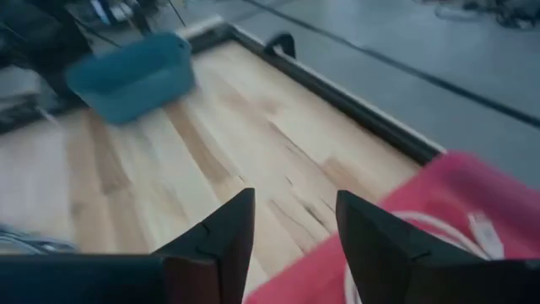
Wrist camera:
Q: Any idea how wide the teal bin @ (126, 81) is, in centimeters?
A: 18.2 cm
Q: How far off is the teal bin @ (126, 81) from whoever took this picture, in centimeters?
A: 55.5 cm
